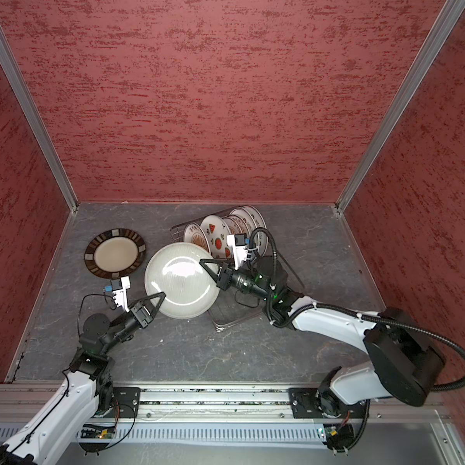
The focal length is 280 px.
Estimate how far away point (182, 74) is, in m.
0.85
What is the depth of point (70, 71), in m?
0.86
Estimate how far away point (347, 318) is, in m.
0.52
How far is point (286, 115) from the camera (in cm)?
96.2
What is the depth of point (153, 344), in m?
0.85
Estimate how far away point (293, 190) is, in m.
1.23
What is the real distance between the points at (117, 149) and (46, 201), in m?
0.33
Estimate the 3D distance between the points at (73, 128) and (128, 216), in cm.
39.6
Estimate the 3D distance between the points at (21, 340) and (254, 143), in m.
1.04
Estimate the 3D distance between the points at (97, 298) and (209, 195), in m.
0.70
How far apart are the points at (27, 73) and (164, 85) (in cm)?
42.5
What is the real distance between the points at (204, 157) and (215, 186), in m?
0.17
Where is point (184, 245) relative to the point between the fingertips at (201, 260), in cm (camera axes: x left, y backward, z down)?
4.7, 1.0, -4.2
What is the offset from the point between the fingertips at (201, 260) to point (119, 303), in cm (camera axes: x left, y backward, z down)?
21.1, 5.8, 10.6
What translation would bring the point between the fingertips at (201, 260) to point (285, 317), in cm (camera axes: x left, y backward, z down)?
-18.6, 14.5, 11.3
